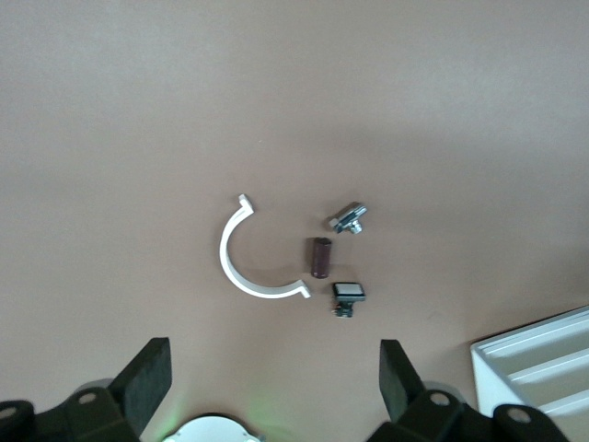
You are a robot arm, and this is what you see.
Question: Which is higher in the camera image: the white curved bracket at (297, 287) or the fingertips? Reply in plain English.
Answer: The white curved bracket at (297, 287) is higher in the camera image.

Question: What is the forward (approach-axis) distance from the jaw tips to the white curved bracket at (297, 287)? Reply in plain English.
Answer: The white curved bracket at (297, 287) is 413 millimeters ahead.

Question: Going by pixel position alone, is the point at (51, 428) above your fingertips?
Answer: No.

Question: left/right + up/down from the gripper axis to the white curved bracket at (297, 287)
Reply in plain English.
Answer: In gripper coordinates, pointing the fingers straight at the white curved bracket at (297, 287) calls for a shift of 10 millimeters to the right and 77 millimeters down.

